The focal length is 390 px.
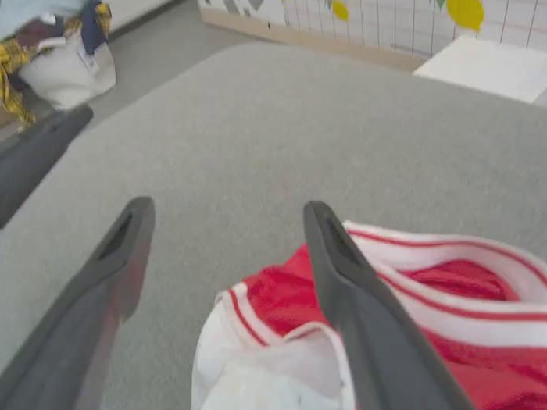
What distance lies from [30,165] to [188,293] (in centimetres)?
15.1

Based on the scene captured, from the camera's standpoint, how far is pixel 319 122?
1.319ft

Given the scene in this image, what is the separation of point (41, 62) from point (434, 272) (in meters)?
1.440

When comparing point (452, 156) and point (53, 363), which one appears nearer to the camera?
point (53, 363)

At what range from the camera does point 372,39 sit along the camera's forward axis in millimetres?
1055

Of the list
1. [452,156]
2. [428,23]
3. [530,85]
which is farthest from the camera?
[428,23]

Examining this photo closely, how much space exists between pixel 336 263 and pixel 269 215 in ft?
0.774

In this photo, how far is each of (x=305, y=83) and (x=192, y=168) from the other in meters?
0.182

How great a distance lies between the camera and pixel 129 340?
28.1 cm

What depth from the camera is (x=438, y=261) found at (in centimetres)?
24.2

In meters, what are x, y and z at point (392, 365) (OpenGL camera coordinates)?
(0.020, -0.027, -0.072)

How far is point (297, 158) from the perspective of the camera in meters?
0.368

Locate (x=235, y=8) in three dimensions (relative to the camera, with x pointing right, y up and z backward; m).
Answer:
(-0.136, 0.738, -1.388)

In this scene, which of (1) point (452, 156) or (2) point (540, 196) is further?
(1) point (452, 156)

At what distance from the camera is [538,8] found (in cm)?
73.9

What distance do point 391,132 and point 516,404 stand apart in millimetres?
246

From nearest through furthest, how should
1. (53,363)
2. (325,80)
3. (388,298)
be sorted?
(53,363)
(388,298)
(325,80)

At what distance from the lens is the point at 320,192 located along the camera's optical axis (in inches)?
13.05

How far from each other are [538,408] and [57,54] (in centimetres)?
149.6

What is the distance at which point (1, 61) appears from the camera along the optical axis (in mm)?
1150

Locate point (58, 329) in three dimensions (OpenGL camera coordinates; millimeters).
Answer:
(-38, -23, -65)

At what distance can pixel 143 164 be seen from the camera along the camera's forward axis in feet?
1.371
